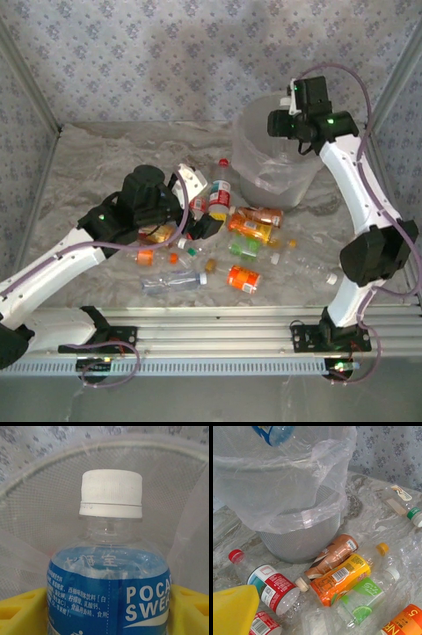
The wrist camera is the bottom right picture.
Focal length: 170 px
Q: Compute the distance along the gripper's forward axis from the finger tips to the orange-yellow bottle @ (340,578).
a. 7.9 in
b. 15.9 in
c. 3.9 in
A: a
